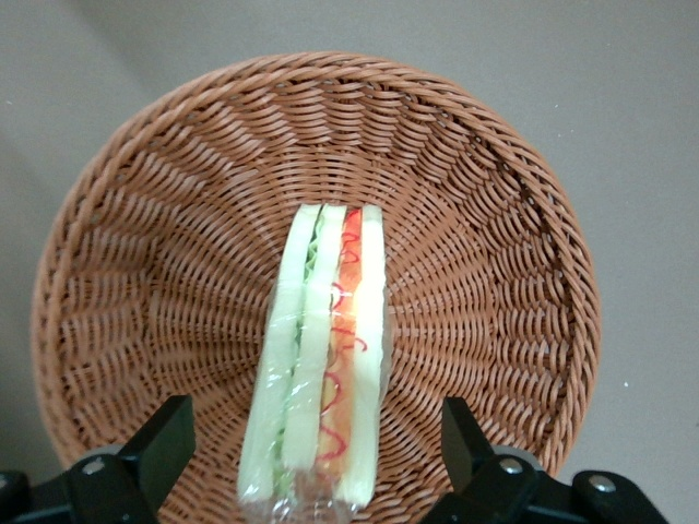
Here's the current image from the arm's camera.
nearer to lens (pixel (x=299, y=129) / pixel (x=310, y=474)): pixel (x=310, y=474)
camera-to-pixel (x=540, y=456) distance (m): 0.24
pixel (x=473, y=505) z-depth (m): 0.08
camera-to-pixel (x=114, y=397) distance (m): 0.24
